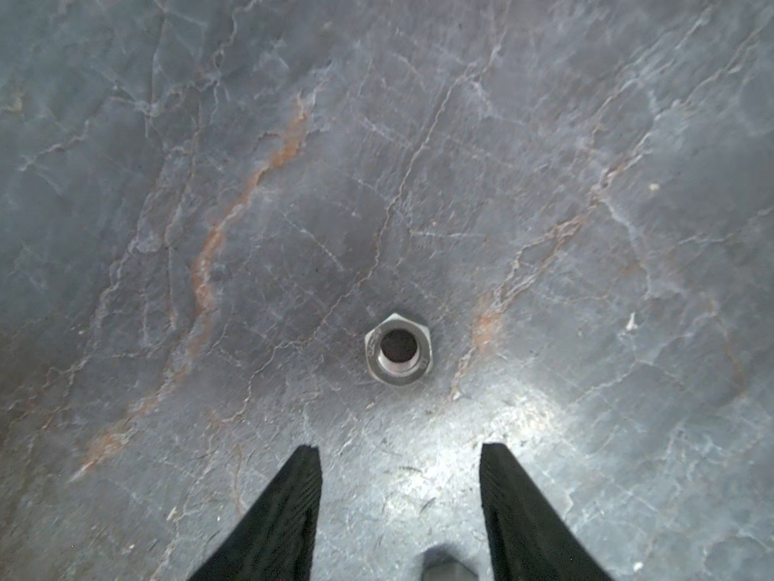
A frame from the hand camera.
gripper aperture needed for the domed silver nut located at (397, 342)?
Answer:
About 2.6 centimeters.
How far away does the domed silver nut located at (397, 342) sit from the point where this was shot?
Answer:
About 12.9 centimeters.
